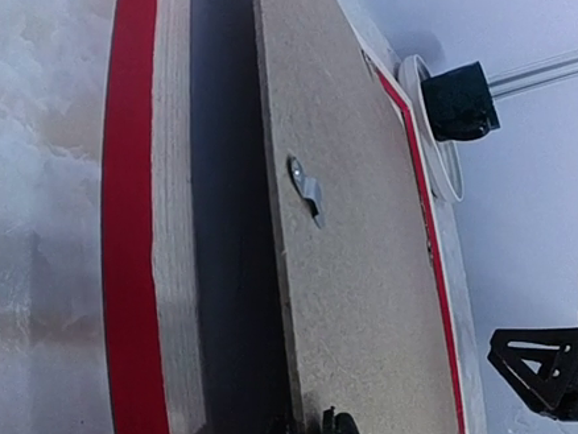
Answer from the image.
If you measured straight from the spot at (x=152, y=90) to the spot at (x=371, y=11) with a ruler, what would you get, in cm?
45.7 cm
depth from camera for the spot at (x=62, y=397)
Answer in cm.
9.3 cm
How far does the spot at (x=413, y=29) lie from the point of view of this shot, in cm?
55.6 cm
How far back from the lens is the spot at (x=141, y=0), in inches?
5.6 in
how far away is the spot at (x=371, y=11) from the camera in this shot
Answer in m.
0.517 m
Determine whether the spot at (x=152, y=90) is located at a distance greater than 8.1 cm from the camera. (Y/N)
Y
